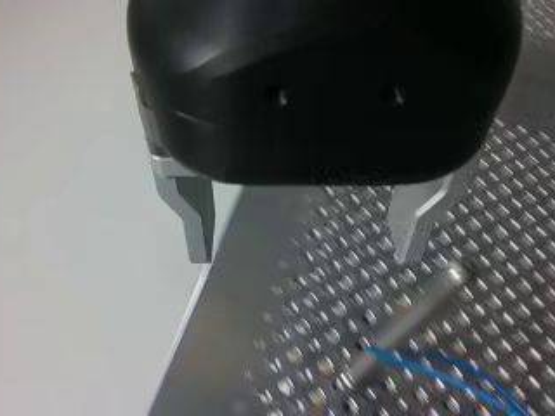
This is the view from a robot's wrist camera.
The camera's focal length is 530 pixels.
Q1. Estimate, in the real 3D scene, the distance from the spot at pixel x=302, y=297 to the round metal post at x=413, y=312. Give it in inches.
A1. 3.0 inches

Q2. how far between the spot at pixel x=122, y=380 and the spot at pixel x=63, y=331
Give it in inches.
A2. 1.9 inches

Q3. Is the round metal post at x=413, y=312 more than 33 inches from where the picture was taken? (Y/N)
A3. N

Q4. depth from camera for the spot at pixel x=63, y=331
Give it in inches.
A4. 12.6 inches

Q5. Give an estimate of the distance between the spot at pixel x=486, y=390 and the spot at pixel x=448, y=326. Give it in inches.
A5. 1.8 inches

Q6. Based on this photo, what's the distance between the spot at pixel x=87, y=344 and the spot at pixel x=432, y=333? Give it in inches.
A6. 8.7 inches

